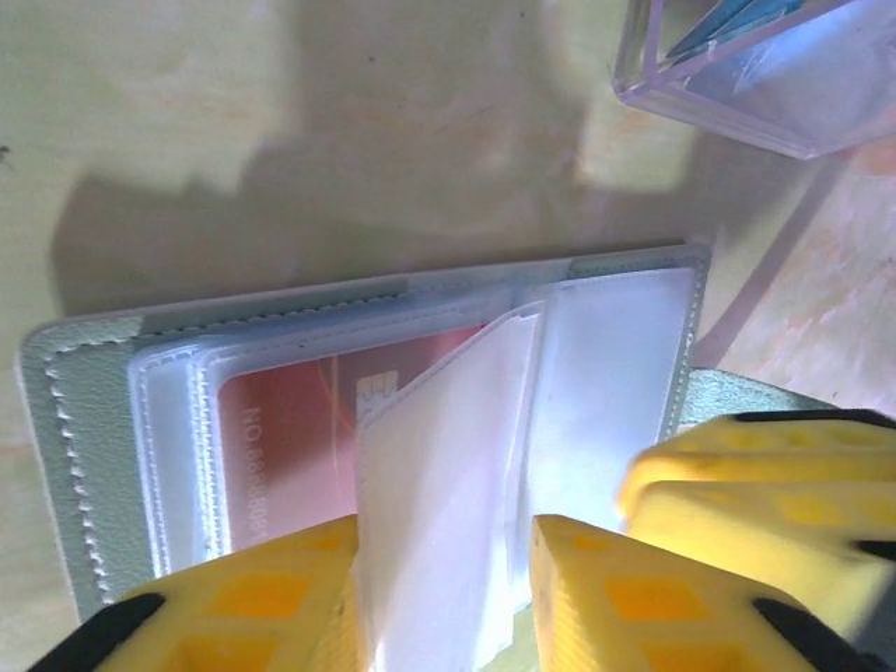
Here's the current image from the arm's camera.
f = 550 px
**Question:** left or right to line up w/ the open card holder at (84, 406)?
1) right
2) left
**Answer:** 2)

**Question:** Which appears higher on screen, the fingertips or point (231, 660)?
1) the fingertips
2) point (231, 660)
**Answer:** 1)

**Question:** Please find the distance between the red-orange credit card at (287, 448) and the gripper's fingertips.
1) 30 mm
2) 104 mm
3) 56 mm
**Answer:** 1)

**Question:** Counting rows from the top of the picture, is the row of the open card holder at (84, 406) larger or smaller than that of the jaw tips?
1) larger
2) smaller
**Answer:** 2)

